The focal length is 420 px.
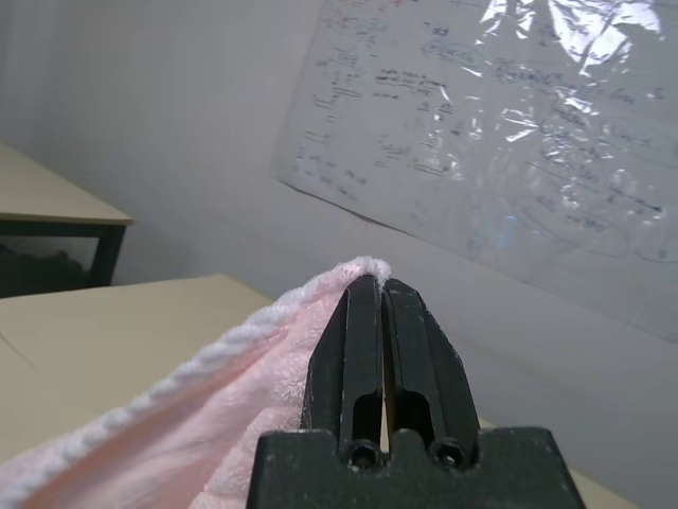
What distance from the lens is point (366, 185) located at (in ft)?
4.525

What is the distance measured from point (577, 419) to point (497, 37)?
1.109m

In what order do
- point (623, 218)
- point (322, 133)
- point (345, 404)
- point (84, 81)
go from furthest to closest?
1. point (84, 81)
2. point (322, 133)
3. point (623, 218)
4. point (345, 404)

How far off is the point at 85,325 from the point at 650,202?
4.309 ft

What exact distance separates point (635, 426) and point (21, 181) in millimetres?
1914

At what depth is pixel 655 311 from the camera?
1075mm

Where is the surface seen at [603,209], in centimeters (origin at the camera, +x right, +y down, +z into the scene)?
(72.3, -12.3, 110.5)

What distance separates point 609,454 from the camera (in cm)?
114.0

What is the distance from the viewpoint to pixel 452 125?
4.100ft

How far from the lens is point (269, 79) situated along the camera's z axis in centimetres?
151.1

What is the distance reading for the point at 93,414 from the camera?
1.695 ft

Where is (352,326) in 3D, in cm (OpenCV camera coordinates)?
(0.5, 1.7, 10.2)

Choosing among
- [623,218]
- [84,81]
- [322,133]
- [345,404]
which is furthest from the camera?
[84,81]

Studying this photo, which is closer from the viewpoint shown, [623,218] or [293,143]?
[623,218]

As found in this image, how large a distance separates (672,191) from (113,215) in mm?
1558

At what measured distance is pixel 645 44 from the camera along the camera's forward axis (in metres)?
1.049

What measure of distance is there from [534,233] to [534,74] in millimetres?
443

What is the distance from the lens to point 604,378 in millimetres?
1131

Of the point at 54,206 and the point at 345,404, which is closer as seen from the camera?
the point at 345,404

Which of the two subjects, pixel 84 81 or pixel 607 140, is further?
pixel 84 81

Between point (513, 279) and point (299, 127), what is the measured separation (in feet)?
2.844

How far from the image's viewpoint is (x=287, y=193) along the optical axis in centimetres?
151.4

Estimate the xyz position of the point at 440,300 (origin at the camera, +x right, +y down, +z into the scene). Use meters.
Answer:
(0.335, 0.141, 1.303)
